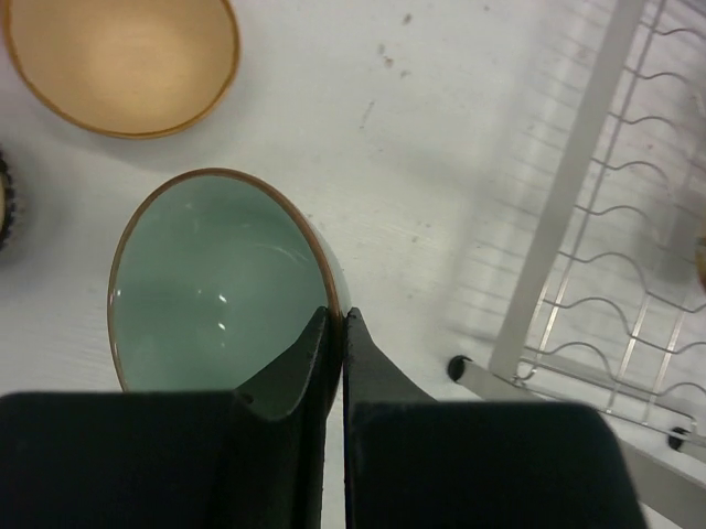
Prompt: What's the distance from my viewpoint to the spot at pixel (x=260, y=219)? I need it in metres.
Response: ~0.174 metres

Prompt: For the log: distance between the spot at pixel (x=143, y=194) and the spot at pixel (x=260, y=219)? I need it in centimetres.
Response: ~15.8 centimetres

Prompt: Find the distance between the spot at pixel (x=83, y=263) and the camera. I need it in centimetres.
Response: ~28.0 centimetres

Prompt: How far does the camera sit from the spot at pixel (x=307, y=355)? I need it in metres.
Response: ~0.100 metres

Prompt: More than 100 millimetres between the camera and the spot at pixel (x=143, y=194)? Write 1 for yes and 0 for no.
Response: 1

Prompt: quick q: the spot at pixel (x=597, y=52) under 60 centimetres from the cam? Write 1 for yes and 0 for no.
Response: 1

